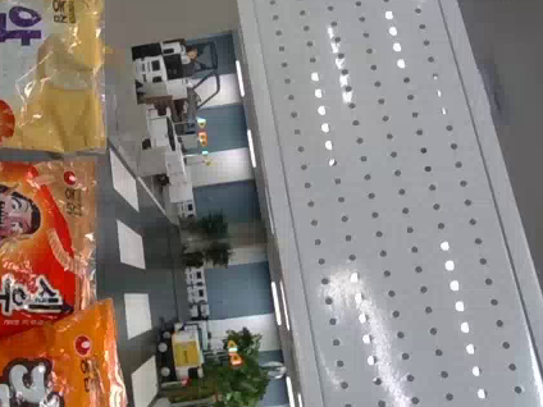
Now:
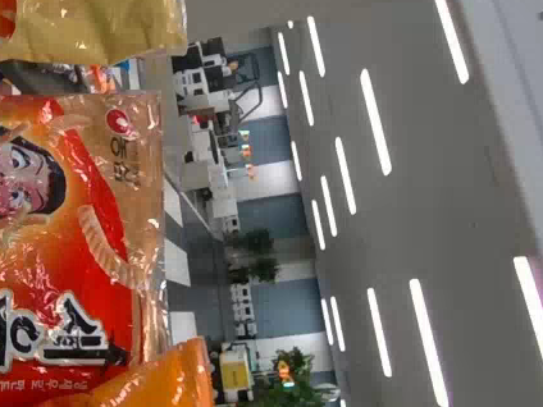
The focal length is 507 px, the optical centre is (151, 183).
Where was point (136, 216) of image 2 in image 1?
[79, 233]
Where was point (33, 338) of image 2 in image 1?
[23, 298]
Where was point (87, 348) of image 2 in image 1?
[51, 304]
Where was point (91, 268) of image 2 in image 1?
[54, 262]
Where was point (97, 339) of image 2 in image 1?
[57, 299]
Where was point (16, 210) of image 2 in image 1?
[14, 232]
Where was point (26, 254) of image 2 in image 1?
[20, 255]
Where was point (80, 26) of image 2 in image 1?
[49, 132]
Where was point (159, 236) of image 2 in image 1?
[92, 243]
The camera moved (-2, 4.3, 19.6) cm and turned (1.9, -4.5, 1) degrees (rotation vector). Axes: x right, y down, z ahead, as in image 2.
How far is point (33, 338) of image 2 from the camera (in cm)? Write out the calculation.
Same point in image 1: (23, 298)
Lens distortion: small
Without the rotation = (23, 298) rotated by (-1.9, 4.5, -1) degrees = (66, 316)
Shift in x = 66 − 33 = 33 px
Pixels from centre = 66 − 151 = -85 px
Depth = (focal length × move right − pixels from centre × move ahead) ÷ shift = (507 × (-2) − (-85) × 19.6) ÷ 33 = (-1014 − (-1666)) ÷ 33 = 652 ÷ 33 = 19.8 cm
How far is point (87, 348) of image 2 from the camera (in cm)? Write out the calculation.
Same point in image 1: (51, 304)
Lens distortion: small
Without the rotation = (51, 304) rotated by (-1.9, 4.5, -1) degrees = (93, 322)
Shift in y = 322 − 348 = -26 px
Pixels from centre = 322 − 183 = 139 px
Depth = (focal length × move down − pixels from centre × move ahead) ÷ shift = (507 × 4.3 − 139 × 19.6) ÷ (-26) = (2180.1 − 2724.4) ÷ (-26) = -544.3 ÷ (-26) = 20.9 cm
